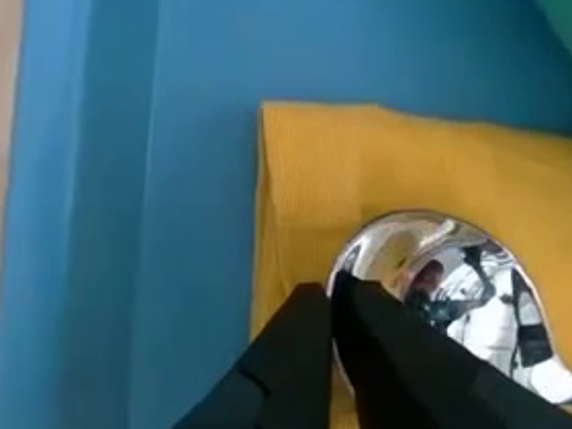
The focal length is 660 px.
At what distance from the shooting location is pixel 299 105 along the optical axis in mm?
117

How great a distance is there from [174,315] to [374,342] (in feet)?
0.137

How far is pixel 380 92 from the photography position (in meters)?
0.124

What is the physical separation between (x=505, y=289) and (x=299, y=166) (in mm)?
42

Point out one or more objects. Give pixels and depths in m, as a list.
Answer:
- spoon (468, 295): 0.114 m

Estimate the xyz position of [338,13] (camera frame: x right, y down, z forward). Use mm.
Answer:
(10, -37, 121)

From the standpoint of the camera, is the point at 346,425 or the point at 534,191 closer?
the point at 346,425

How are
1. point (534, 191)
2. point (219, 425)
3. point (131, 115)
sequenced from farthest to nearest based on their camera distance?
1. point (534, 191)
2. point (131, 115)
3. point (219, 425)

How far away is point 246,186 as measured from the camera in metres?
0.117

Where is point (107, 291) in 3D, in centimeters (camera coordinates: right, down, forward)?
(-2.7, 1.2, 10.1)

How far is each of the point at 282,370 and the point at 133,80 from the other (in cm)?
5.3

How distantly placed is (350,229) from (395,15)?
0.043 metres

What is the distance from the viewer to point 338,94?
12.1cm

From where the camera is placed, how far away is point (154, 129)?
0.367ft

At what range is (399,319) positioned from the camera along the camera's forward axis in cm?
9.0

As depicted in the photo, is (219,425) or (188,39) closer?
(219,425)

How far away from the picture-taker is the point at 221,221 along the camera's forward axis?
4.55 inches

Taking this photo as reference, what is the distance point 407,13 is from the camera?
0.411 ft
